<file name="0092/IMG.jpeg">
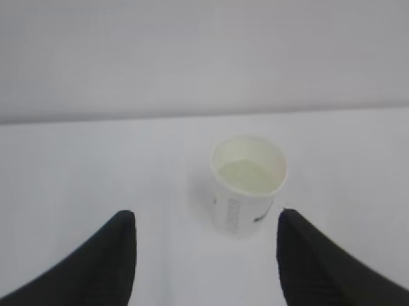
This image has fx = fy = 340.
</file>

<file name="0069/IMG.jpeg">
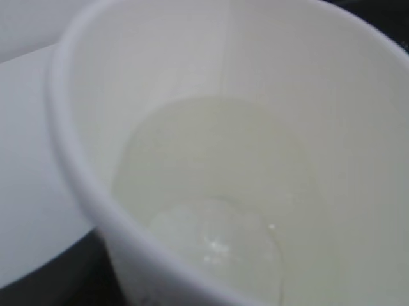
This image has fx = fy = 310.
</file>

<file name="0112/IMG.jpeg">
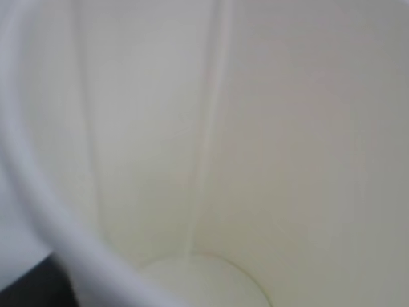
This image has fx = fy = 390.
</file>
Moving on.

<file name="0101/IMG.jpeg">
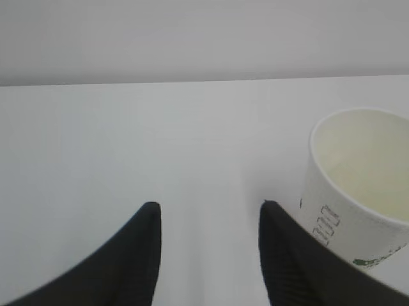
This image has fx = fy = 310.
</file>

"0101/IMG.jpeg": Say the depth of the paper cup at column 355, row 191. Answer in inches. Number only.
9.9
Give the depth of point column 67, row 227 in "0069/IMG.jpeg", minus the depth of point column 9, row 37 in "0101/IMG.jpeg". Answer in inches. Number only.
-7.1
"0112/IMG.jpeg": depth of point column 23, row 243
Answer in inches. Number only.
8.2
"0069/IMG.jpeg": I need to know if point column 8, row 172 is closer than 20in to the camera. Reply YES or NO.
YES
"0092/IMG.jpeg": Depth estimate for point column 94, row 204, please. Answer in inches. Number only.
16.8
